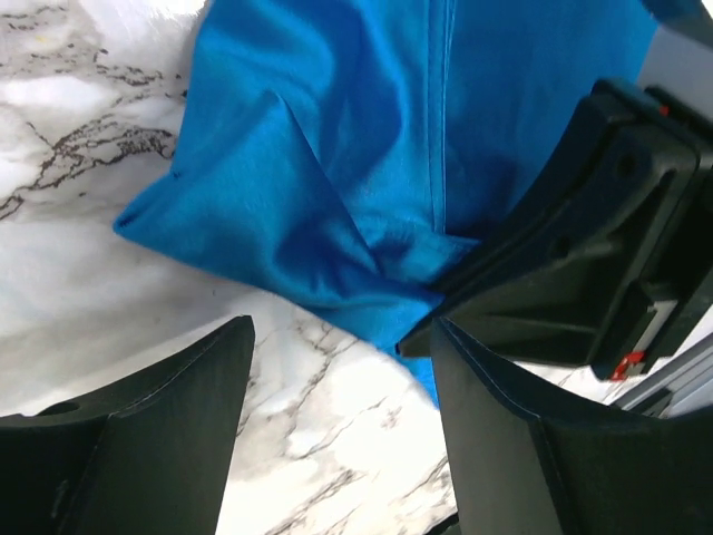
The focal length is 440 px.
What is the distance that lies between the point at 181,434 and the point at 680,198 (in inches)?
5.86

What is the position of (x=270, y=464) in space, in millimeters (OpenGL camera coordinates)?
(-42, -90, -204)

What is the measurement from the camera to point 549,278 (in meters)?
0.17

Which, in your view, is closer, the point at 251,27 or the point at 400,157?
the point at 251,27

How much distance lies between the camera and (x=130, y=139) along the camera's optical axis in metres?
0.12

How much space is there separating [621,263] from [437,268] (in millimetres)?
69

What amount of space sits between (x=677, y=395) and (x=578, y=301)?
471 mm

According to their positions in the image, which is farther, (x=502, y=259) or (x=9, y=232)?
(x=502, y=259)

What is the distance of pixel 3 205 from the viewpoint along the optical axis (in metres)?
0.11

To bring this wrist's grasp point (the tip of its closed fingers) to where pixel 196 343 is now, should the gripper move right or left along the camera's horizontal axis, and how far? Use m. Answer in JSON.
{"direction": "left", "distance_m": 0.037}

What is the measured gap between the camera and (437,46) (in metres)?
0.15

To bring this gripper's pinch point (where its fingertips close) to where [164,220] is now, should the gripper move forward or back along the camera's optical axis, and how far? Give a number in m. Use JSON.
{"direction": "back", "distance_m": 0.022}

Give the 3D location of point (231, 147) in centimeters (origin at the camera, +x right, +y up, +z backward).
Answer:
(-3.8, 3.7, -12.7)

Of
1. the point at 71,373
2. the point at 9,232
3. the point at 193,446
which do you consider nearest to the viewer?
the point at 193,446

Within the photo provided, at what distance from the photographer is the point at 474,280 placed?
17.6cm

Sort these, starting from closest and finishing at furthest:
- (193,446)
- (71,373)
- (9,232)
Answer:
(193,446) → (9,232) → (71,373)

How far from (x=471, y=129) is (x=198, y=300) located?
0.13 m

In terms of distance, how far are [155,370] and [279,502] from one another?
15.4cm

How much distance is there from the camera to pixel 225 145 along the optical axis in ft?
0.42

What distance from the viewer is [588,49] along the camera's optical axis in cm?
19.4

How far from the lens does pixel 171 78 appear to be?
0.392 feet

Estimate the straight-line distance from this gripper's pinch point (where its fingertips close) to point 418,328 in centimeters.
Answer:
4.8

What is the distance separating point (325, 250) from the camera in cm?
15.9

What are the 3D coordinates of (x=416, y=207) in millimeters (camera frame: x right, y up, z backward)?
(23, 26, -178)

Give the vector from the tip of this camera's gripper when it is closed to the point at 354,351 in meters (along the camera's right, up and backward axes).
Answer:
(0.004, -0.018, -0.053)

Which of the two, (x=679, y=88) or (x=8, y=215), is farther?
(x=679, y=88)

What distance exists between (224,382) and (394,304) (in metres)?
0.08
